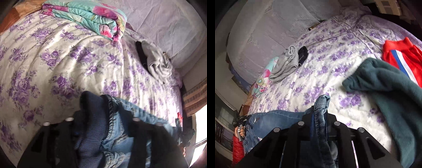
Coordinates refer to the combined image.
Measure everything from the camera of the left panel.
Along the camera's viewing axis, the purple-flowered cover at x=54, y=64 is 13cm out.
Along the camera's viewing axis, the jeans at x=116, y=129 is 9cm out.
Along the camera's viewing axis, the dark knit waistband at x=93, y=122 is 8cm out.
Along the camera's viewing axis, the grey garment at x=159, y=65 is 33cm out.
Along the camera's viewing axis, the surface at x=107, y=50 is 23cm out.
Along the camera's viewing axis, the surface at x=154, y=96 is 29cm out.
